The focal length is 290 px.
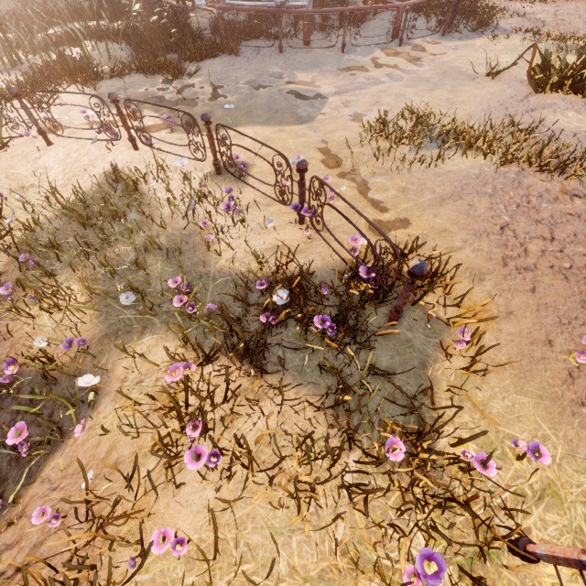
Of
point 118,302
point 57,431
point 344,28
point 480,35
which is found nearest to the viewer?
point 57,431

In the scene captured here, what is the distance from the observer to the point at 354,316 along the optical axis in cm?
339

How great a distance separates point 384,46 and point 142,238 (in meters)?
10.7

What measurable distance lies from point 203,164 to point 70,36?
35.5 feet

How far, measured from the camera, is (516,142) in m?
5.46

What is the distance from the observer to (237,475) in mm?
2451

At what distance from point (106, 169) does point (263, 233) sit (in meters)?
3.54

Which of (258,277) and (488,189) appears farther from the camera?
(488,189)

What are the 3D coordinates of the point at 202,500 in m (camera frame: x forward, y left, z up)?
(2.41, 0.74, -1.70)

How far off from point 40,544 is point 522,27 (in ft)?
51.5

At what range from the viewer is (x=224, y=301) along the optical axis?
360 centimetres

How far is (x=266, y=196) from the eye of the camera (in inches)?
188

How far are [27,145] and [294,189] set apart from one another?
5.85 m

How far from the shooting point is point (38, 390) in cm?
331

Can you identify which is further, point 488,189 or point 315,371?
point 488,189

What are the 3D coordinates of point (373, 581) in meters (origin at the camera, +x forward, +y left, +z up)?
(1.97, -0.54, -1.94)

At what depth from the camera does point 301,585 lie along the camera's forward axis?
2.02m

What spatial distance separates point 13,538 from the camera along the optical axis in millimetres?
2365

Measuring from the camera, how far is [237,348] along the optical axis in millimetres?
3203

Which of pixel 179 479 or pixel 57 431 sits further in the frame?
pixel 57 431

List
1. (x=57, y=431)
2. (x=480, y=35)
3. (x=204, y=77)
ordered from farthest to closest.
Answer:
(x=480, y=35) > (x=204, y=77) > (x=57, y=431)

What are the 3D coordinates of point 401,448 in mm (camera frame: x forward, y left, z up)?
(2262, -838, -1198)

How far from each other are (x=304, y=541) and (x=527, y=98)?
9447mm
